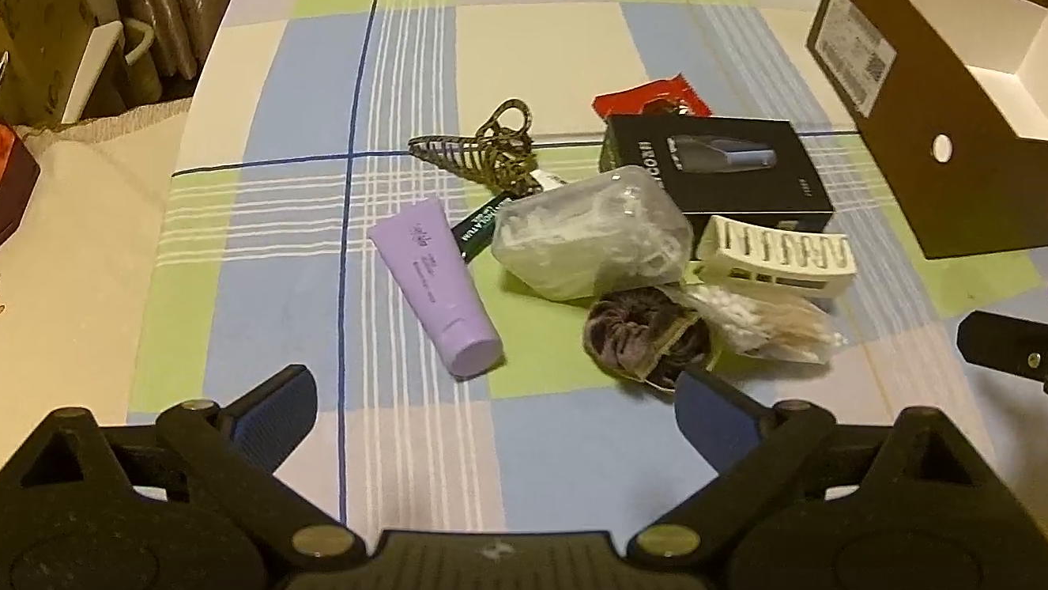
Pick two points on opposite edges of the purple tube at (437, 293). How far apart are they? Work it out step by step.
Physical size ≈ 3.3 cm
Edges: (411, 308), (470, 275)
Size in pixels = √((470 - 411)² + (308 - 275)²) = 68 px
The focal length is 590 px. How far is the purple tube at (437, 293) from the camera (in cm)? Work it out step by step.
Distance = focal length · physical size / size in pixels = 590 · 3.3 / 68 = 28.6 cm
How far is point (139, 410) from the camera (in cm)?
25.8
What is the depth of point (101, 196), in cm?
69.0
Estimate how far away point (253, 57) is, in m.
0.43
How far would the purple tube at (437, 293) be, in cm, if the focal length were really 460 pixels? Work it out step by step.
Distance = focal length · physical size / size in pixels = 460 · 3.3 / 68 = 22.3 cm
